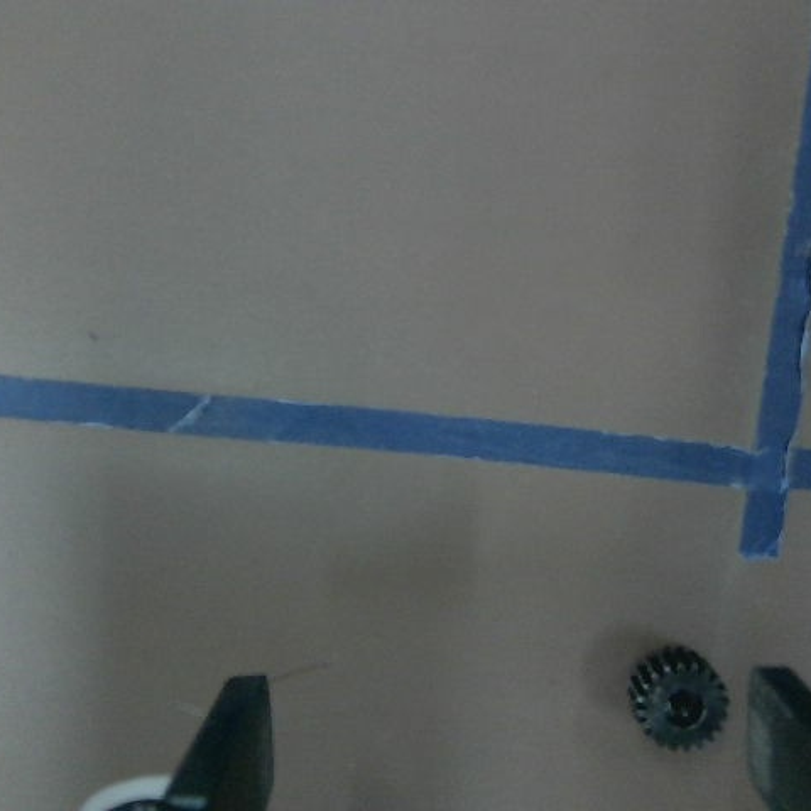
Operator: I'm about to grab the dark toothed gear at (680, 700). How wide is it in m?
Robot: 0.022 m
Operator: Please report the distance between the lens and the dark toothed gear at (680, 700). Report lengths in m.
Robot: 0.188 m
